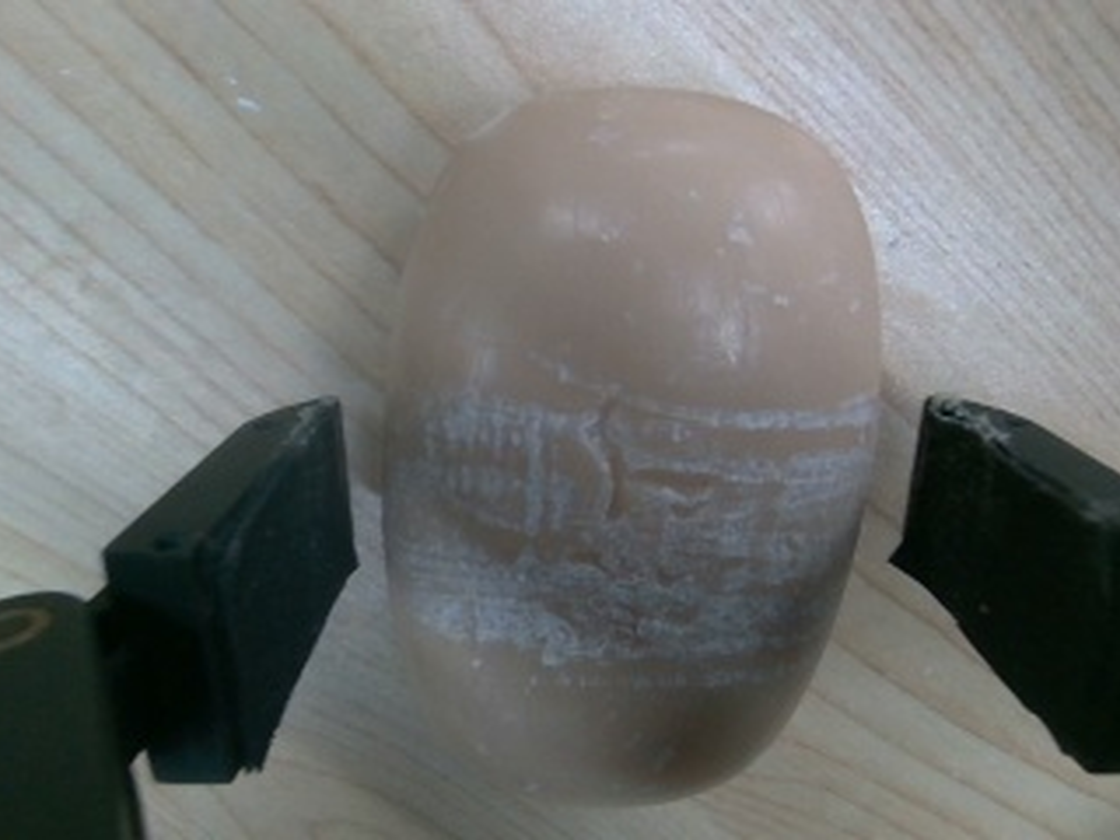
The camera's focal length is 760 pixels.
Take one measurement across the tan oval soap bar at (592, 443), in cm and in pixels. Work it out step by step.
Real size: about 5.3 cm
Edge pixels: (385, 430), (870, 462)
Size in pixels = sqrt((870 - 385)^2 + (462 - 430)^2) = 486 px
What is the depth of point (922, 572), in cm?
9.1
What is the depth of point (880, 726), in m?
0.12
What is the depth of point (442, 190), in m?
0.08
